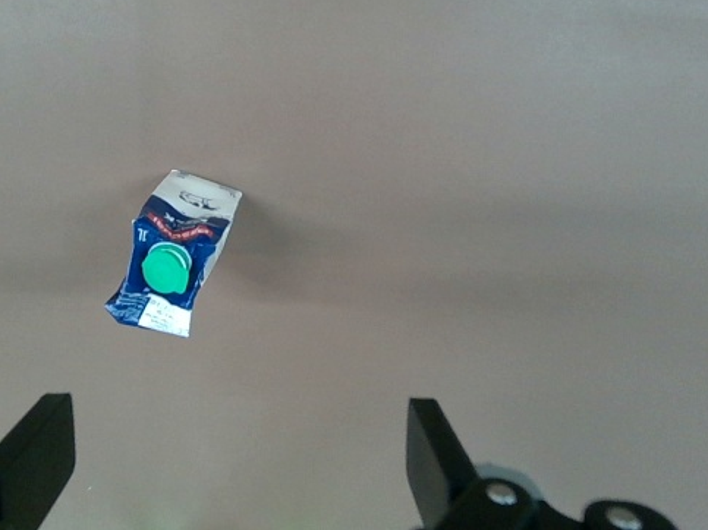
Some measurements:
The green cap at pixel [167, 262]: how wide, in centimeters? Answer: That'd be about 3.4 cm.
